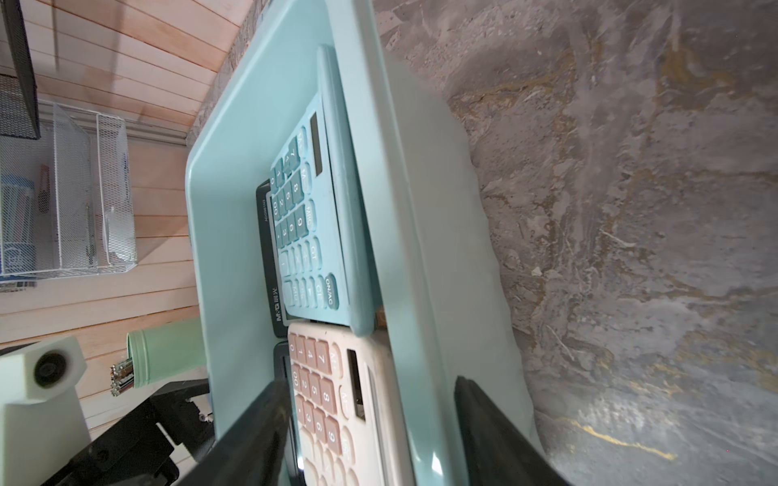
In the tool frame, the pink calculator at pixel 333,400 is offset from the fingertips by 0.8in left, 1.5in down and 1.0in forward.
